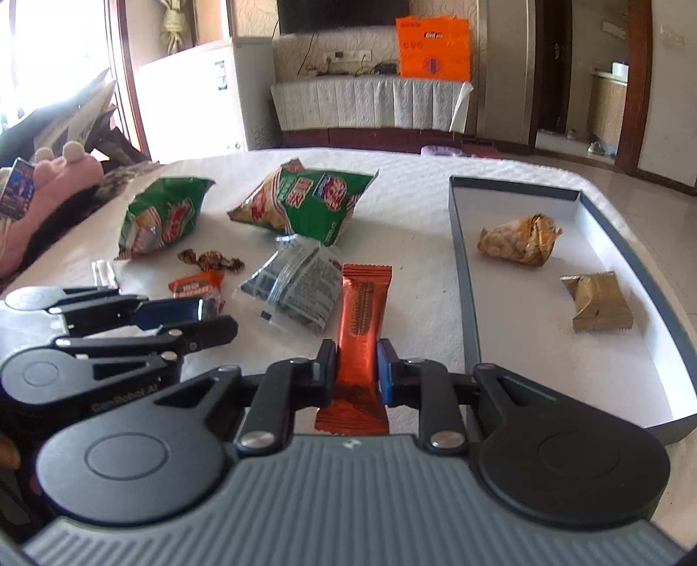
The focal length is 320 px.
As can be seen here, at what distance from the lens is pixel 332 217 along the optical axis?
0.989 ft

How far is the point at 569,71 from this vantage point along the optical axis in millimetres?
2328

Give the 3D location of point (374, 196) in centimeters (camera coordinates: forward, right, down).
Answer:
(40.5, 2.6, -8.9)

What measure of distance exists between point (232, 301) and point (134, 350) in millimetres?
136

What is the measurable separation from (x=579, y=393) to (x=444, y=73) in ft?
6.001

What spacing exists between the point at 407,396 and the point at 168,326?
0.446 ft

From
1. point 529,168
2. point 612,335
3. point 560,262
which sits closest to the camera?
point 612,335

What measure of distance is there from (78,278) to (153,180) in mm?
339

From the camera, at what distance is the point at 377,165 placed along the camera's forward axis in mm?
501

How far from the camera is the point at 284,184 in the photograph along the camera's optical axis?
0.309 metres

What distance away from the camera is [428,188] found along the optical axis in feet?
1.366

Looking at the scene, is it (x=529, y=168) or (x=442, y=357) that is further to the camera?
(x=529, y=168)

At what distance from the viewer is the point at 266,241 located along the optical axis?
1.094 feet

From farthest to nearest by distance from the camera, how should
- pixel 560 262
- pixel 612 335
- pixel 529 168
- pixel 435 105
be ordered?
pixel 435 105 → pixel 529 168 → pixel 560 262 → pixel 612 335

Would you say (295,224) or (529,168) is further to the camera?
(529,168)

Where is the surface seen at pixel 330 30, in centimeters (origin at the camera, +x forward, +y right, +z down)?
(181.3, -16.6, -165.5)

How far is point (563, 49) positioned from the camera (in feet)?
7.344

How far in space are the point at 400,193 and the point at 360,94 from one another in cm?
157.9

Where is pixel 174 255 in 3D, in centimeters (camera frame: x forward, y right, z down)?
(32.8, -20.5, -1.3)

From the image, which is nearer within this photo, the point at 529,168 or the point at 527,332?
the point at 527,332

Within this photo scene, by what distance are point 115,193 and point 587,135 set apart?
3.874 meters

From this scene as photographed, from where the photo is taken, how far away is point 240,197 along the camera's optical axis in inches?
17.17

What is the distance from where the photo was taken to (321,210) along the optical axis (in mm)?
299
